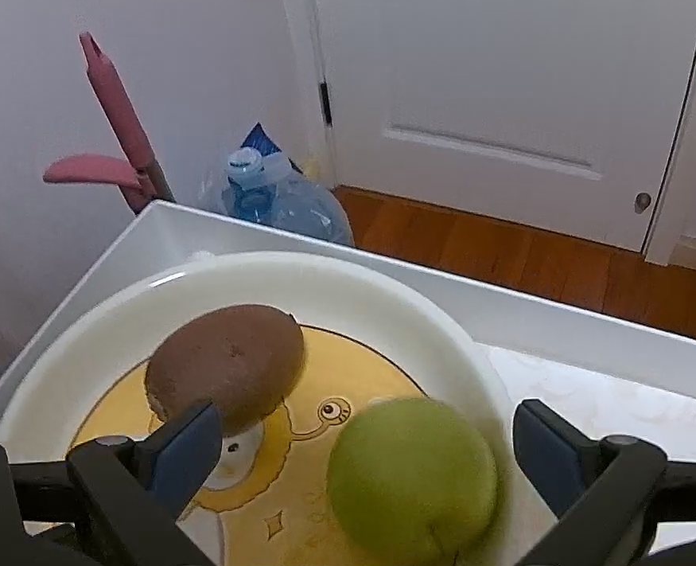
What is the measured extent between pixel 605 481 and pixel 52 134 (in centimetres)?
81.4

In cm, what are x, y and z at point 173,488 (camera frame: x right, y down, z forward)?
(-3.4, 4.0, 10.7)

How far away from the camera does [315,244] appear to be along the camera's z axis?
0.833 feet

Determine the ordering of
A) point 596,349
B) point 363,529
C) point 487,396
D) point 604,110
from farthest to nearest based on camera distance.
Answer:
point 604,110 > point 596,349 > point 487,396 > point 363,529

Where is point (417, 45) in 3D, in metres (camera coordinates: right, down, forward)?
(0.138, -0.470, 1.107)

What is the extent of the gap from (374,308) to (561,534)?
177 mm

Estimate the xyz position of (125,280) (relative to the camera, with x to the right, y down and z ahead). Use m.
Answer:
(-0.106, -0.001, 0.268)

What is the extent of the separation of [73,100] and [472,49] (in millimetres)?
729

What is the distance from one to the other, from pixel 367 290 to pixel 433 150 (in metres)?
1.11

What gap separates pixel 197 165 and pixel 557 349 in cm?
92.9

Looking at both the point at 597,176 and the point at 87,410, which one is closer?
the point at 87,410

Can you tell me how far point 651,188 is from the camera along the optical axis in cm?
111.0

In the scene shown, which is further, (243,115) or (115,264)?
(243,115)

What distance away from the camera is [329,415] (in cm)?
23.4

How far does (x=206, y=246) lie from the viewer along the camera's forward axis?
27.7 cm

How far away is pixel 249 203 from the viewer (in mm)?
841

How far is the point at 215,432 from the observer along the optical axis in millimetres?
127

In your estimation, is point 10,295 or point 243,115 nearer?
point 10,295

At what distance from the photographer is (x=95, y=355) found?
241 mm

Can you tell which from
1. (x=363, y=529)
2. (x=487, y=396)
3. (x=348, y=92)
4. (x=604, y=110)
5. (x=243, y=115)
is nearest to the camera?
(x=363, y=529)

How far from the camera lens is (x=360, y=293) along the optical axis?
24.3cm

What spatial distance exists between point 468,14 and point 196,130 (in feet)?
1.79

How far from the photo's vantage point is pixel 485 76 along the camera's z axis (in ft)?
3.59
